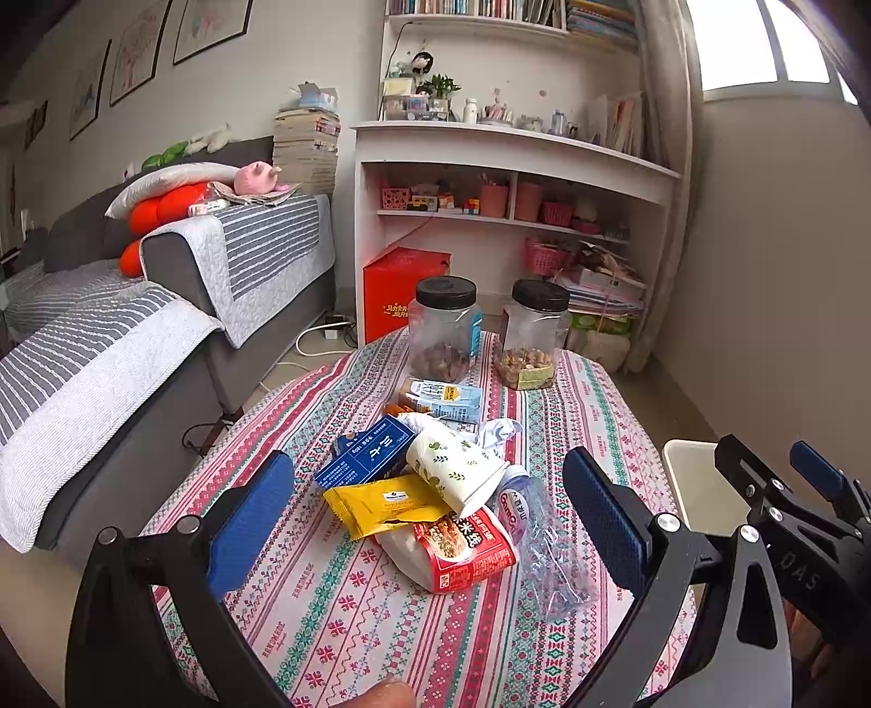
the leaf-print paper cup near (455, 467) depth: 28.0 centimetres.
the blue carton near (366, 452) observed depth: 32.7 centimetres.
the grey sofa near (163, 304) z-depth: 50.2 centimetres.
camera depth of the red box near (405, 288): 106.9 centimetres.
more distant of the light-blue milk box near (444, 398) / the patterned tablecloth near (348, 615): The light-blue milk box.
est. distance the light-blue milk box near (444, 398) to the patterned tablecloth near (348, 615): 32.4 centimetres.
